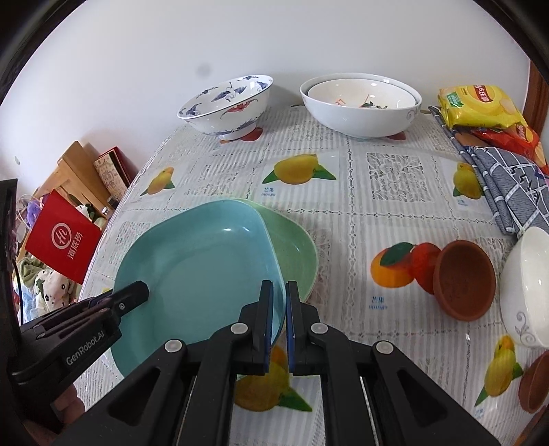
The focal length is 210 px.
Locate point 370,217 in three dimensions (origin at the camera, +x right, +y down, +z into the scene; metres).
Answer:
(0.095, -0.017, 0.207)

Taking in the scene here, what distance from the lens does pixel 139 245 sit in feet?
0.56

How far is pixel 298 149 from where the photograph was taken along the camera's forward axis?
29.2cm

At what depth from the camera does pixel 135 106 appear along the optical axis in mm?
419

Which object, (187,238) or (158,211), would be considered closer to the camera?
(187,238)

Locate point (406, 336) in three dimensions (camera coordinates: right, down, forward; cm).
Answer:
(10.7, 8.6, 13.8)

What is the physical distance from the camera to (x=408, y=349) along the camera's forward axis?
5.16 inches

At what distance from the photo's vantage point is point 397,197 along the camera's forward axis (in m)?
0.21

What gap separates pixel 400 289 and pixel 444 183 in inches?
6.52

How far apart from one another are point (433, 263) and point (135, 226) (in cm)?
40.1

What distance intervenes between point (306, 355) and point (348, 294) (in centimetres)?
11.6

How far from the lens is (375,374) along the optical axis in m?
0.06

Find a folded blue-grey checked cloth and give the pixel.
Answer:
(507, 185)

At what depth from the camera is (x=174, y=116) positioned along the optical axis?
45.3 cm

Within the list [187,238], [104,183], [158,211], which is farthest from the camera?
[104,183]

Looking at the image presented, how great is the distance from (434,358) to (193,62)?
627 millimetres

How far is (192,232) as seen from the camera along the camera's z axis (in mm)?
196

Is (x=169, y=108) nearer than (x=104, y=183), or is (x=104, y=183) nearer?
(x=169, y=108)
